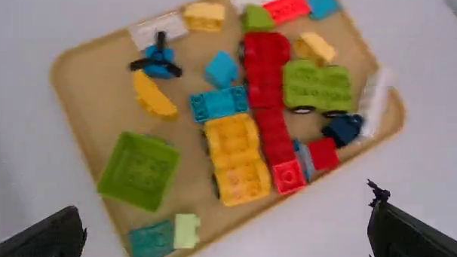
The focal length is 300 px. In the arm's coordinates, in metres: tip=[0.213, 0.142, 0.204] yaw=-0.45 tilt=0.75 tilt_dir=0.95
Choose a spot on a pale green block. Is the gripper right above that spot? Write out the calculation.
Pale green block: pixel (186, 223)
Spot straight below the gripper: (191, 204)
Gap right in the image ≈ -0.006 m
Gap up in the image ≈ -0.017 m
Image right, in the arm's axes = (cos(yaw), sin(yaw)) = (cos(-0.45), sin(-0.45)) = (0.900, -0.435)
Image up, in the arm's axes = (-sin(yaw), cos(yaw)) = (0.435, 0.900)
Move = gap right · image right + gap up · image up = -0.006 · (0.900, -0.435) + (-0.017) · (0.435, 0.900) = (-0.013, -0.013) m
Target = tip + move = (0.213, 0.142) + (-0.013, -0.013) = (0.200, 0.129) m
Distance to move = √((-0.013)² + (-0.013)²) = 0.018 m
Lined up (within 0.02 m)? 0.018 < 0.02, so yes
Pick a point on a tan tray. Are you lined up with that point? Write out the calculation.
Tan tray: pixel (90, 75)
Spot straight below the gripper: (191, 204)
Gap right in the image ≈ -0.122 m
Gap up in the image ≈ 0.144 m
Image right, in the arm's axes = (cos(yaw), sin(yaw)) = (cos(-0.45), sin(-0.45)) = (0.900, -0.435)
Image up, in the arm's axes = (-sin(yaw), cos(yaw)) = (0.435, 0.900)
Move = gap right · image right + gap up · image up = -0.122 · (0.900, -0.435) + 0.144 · (0.435, 0.900) = (-0.047, 0.183) m
Target = tip + move = (0.213, 0.142) + (-0.047, 0.183) = (0.166, 0.325) m
Distance to move = √((-0.047)² + 0.183²) = 0.189 m
Lined up (within 0.02 m)? 0.189 ≥ 0.02, so no
